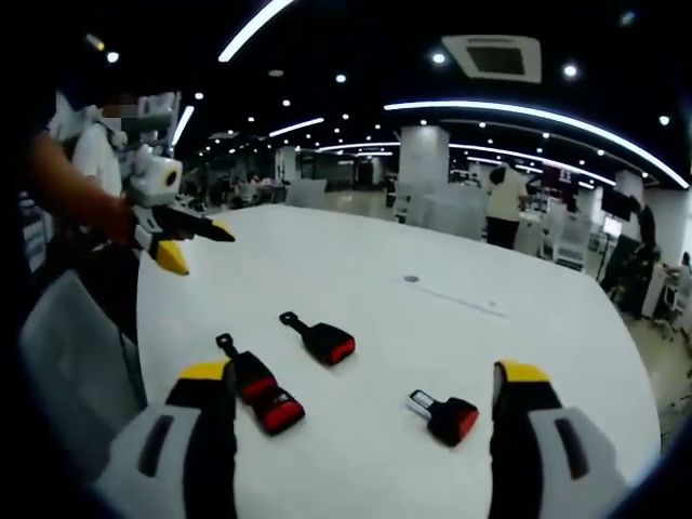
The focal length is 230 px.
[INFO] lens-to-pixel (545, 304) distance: 17.1 inches
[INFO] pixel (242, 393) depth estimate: 8.3 inches
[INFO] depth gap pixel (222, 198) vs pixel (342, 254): 159.6 inches
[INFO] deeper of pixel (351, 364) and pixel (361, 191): pixel (361, 191)
